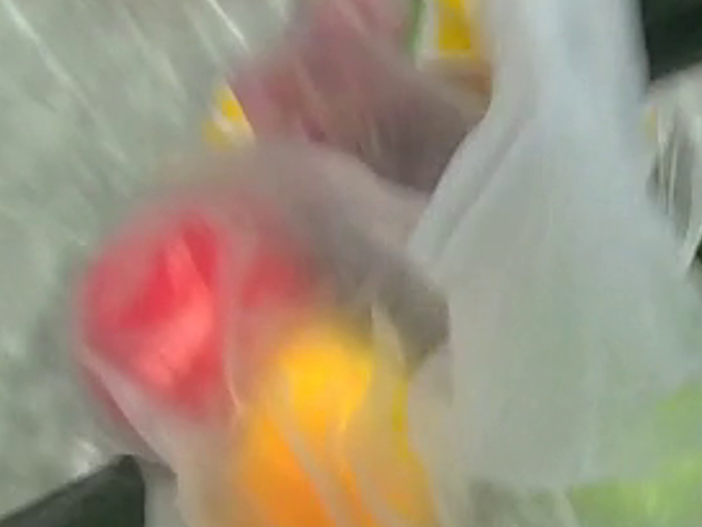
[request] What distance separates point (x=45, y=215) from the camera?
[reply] 0.390 m
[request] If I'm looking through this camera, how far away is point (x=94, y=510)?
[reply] 0.132 m
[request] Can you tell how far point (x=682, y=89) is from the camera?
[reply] 0.304 m
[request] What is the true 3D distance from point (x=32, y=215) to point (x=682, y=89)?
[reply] 0.235 m
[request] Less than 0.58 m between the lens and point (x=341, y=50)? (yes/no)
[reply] Yes
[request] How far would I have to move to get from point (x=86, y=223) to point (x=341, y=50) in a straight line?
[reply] 0.115 m
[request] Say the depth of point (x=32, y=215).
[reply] 0.389 m
